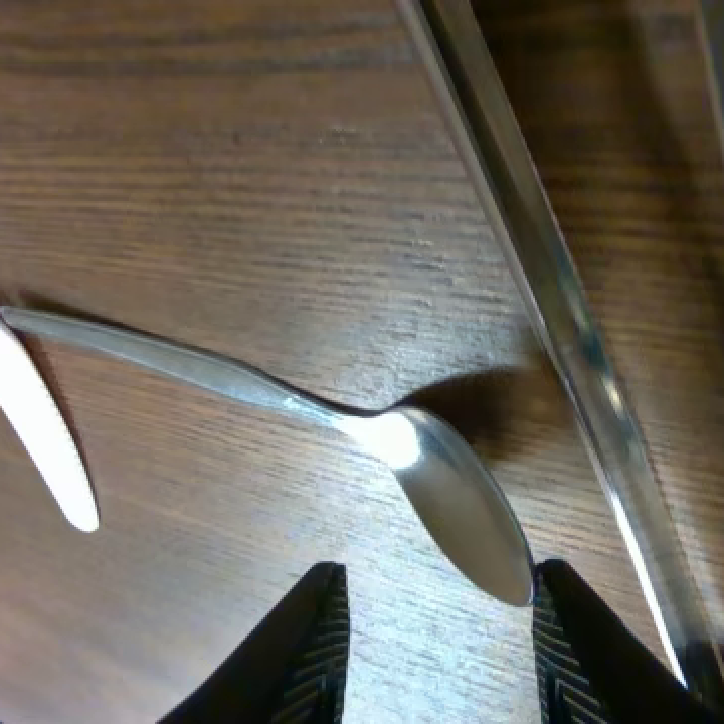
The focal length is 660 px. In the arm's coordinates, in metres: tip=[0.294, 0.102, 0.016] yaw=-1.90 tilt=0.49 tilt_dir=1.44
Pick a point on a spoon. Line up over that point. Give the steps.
Spoon: at (401, 435)
Going straight down, the gripper lands at: (505, 495)
Error right in the image: about -0.021 m
Error up in the image: about 0.006 m
Image right, in the arm's axes = (cos(yaw), sin(yaw)) = (cos(-1.90), sin(-1.90)) = (-0.323, -0.946)
Image up, in the arm's axes = (-sin(yaw), cos(yaw)) = (0.946, -0.323)
Move = error right * image right + error up * image up = -0.021 * (-0.323, -0.946) + 0.006 * (0.946, -0.323) = (0.012, 0.018) m
Target = tip + move = (0.294, 0.102) + (0.012, 0.018) = (0.306, 0.120) m
Distance to move = sqrt(0.012^2 + 0.018^2) = 0.022 m
Lined up already (within 0.02 m)? 0.022 >= 0.02, so no
